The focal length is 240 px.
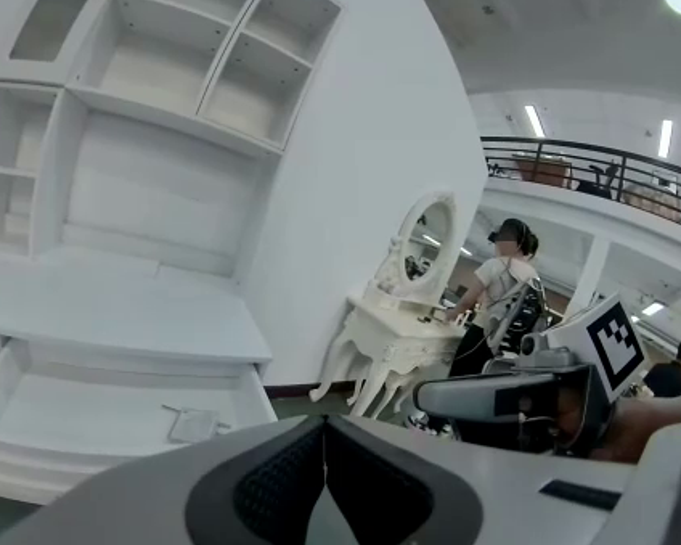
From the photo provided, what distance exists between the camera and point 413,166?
1407mm

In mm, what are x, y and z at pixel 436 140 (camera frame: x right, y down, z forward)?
(616, -850, 1442)

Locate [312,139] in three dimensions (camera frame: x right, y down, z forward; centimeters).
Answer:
(-11.7, -59.6, 101.9)

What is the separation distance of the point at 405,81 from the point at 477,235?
3889mm

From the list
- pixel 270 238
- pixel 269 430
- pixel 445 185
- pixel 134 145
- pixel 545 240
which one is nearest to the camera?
pixel 269 430

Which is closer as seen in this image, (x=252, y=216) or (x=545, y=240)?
(x=252, y=216)

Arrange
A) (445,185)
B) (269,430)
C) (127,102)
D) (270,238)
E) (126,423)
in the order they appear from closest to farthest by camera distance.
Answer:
(269,430)
(126,423)
(127,102)
(270,238)
(445,185)

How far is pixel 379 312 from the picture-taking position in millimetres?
1323

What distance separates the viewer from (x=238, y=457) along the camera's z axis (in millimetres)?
61

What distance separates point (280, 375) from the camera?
134.9cm

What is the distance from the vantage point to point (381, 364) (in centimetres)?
116.3

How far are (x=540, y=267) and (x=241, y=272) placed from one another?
5.923 meters

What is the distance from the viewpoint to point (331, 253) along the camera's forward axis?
1.283 meters

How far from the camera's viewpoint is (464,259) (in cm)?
431.2

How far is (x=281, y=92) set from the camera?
33.95 inches

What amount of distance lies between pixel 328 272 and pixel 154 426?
41.71 inches

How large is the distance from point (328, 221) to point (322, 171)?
9.54 inches

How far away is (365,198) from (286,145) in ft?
2.041

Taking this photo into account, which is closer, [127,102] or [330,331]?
[127,102]

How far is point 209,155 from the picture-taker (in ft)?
2.695

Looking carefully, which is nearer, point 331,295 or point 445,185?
point 331,295

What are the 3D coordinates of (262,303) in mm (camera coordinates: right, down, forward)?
(-379, 147, 1139)

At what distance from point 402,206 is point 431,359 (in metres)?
0.941
